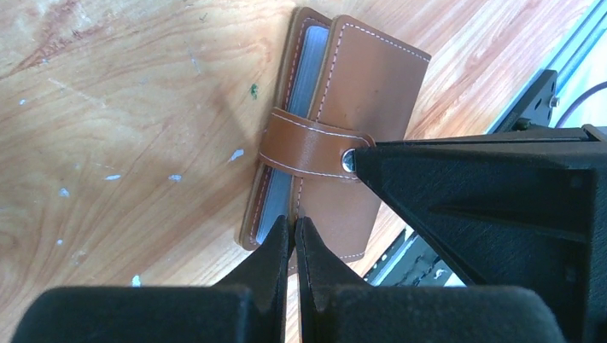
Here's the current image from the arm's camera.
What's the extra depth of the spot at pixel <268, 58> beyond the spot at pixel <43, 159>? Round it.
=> by 4 cm
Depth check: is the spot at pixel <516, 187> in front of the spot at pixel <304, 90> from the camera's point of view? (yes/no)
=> Yes.
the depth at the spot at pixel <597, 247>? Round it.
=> 10 cm or so.
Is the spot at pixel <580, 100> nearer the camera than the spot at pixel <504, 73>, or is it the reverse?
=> The spot at pixel <504, 73> is nearer the lens.
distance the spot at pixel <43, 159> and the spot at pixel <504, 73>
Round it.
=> 32 cm or so.
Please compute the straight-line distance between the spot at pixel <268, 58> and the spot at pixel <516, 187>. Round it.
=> About 10 cm, straight-line.
